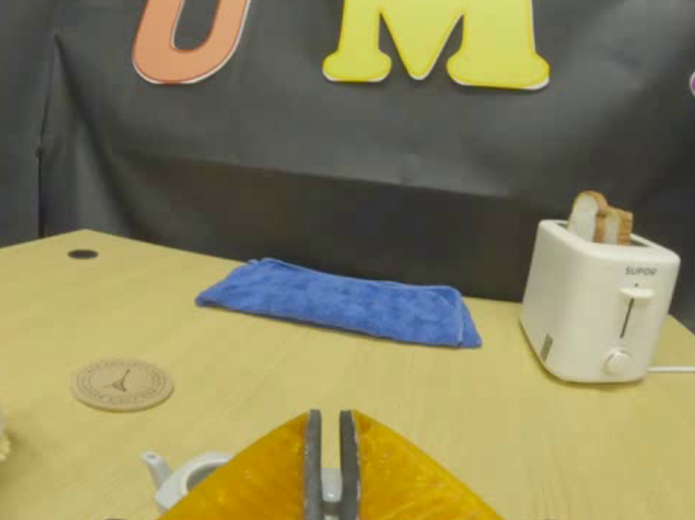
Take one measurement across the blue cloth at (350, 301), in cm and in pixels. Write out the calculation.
Real size ≈ 35.2 cm
Edge pixels: (220, 281), (471, 321)
Size in the image = √((471 − 220)² + (321 − 281)²) = 254 px
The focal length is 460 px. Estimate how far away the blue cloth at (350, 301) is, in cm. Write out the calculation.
Distance = focal length × real size ÷ size in the image = 460 × 35.2 ÷ 254 = 63.7 cm
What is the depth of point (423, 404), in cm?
39.3
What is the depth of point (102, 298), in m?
0.569
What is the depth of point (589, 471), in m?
0.270
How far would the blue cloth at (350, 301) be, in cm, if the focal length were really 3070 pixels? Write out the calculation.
Distance = focal length × real size ÷ size in the image = 3070 × 35.2 ÷ 254 = 425.4 cm
